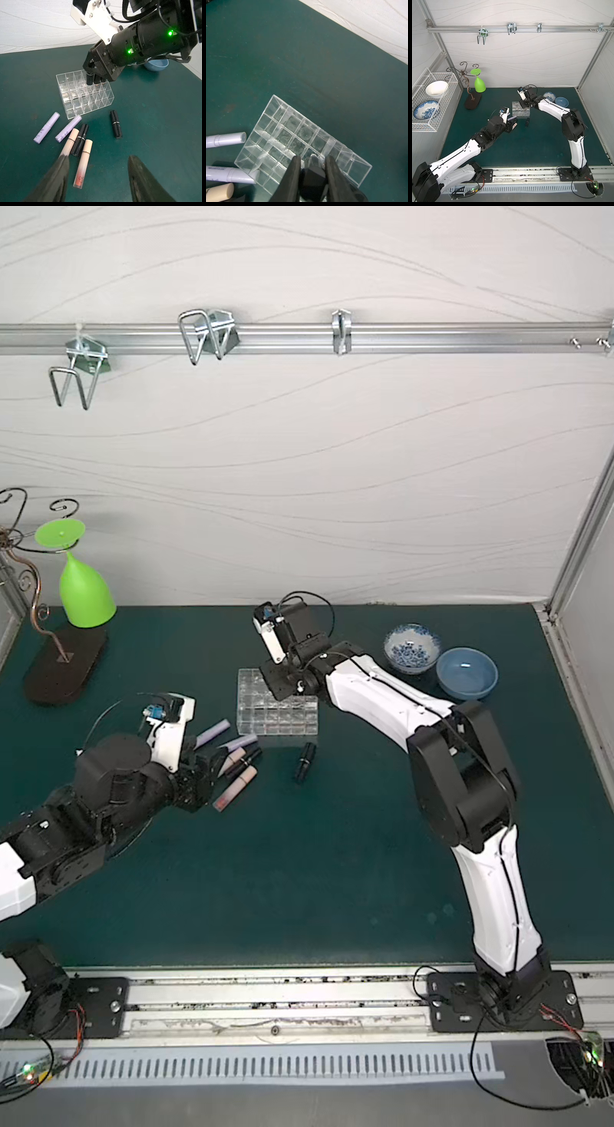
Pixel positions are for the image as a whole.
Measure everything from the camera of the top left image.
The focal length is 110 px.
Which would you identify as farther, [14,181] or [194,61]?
[194,61]

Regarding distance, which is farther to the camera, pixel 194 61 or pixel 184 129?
pixel 194 61

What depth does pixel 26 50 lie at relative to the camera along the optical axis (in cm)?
43.4

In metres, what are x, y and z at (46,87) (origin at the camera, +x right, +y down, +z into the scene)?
(-0.175, -0.040, 0.360)

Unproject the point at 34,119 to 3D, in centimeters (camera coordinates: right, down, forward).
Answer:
(-17.7, 4.5, 29.8)

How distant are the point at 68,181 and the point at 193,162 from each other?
0.327 m

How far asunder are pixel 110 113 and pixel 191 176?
248mm

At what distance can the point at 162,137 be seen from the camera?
0.338 m

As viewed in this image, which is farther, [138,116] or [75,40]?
[75,40]

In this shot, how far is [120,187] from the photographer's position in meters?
0.253

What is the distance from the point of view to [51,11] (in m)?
0.396

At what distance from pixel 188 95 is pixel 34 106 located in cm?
56.2

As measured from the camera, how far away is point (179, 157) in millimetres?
315

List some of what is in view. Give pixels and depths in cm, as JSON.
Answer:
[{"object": "upright black lipstick", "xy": [90, 78], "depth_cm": 27.2}, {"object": "pink lipstick", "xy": [83, 162], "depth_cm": 25.3}]

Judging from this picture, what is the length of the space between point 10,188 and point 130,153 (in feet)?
0.866

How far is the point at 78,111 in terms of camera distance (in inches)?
13.14

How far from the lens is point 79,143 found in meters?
0.274

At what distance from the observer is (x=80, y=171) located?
9.60 inches
